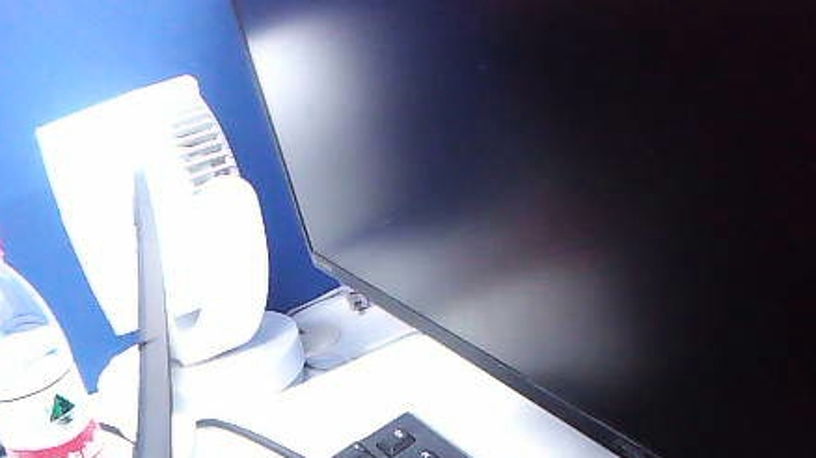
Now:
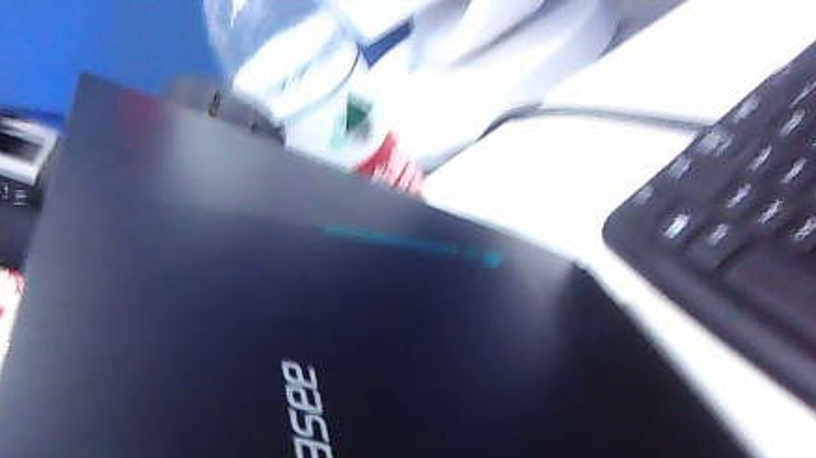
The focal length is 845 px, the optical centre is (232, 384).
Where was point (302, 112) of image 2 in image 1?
[17, 399]
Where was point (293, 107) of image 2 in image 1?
[10, 394]
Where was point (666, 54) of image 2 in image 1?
[310, 405]
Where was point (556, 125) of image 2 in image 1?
[228, 439]
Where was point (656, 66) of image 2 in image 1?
[302, 412]
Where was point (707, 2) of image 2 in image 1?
[347, 373]
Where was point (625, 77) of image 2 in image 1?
[281, 414]
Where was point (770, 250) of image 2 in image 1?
out of view
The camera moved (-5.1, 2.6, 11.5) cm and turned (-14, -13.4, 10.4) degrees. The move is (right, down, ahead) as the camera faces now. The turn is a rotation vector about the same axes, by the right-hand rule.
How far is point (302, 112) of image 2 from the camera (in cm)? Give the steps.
Same point in image 1: (17, 399)
Lens distortion: small
Corrected for the turn = (17, 399) rotated by (14, 13.4, -10.4) degrees = (204, 213)
Shift in y = 213 - 112 = 101 px
Pixels from centre = 213 - 384 = -171 px
Depth = (focal length * move down - pixels from centre * move ahead) / shift = (845 * 2.6 - (-171) * 11.5) / 101 = (2197 - (-1966.5)) / 101 = 4163.5 / 101 = 41.2 cm
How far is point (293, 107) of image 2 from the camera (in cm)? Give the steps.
Same point in image 1: (10, 394)
Lens distortion: small
Corrected for the turn = (10, 394) rotated by (14, 13.4, -10.4) degrees = (196, 209)
Shift in y = 209 - 107 = 102 px
Pixels from centre = 209 - 384 = -175 px
Depth = (focal length * move down - pixels from centre * move ahead) / shift = (845 * 2.6 - (-175) * 11.5) / 102 = (2197 - (-2012.5)) / 102 = 4209.5 / 102 = 41.3 cm
